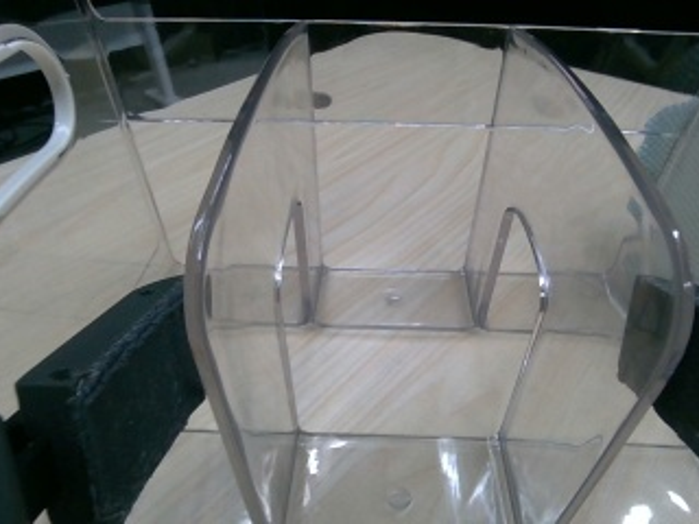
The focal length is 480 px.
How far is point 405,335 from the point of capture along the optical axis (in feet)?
0.729

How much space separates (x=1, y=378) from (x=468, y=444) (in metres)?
0.203

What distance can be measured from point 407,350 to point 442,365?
1.8 centimetres

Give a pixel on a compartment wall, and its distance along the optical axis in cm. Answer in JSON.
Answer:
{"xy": [437, 328], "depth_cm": 22.4}

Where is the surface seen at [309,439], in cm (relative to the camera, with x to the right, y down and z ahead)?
(-1.5, 6.9, 18.4)

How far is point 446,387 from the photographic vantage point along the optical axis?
0.655 feet

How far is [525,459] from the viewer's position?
15.3 cm

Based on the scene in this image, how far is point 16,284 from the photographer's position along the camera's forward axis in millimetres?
258

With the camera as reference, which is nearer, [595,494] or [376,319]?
[595,494]

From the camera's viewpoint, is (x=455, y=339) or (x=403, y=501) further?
(x=455, y=339)

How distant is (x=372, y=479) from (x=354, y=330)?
2.78 inches

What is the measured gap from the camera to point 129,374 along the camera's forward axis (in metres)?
0.066

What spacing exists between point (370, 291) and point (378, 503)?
0.104 meters

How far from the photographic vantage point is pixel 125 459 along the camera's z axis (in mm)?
64

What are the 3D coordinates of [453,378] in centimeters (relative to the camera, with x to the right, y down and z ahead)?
(4.5, 5.0, 20.2)

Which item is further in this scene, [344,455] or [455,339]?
[455,339]

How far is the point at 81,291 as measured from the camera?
0.245 metres

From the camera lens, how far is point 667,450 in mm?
177
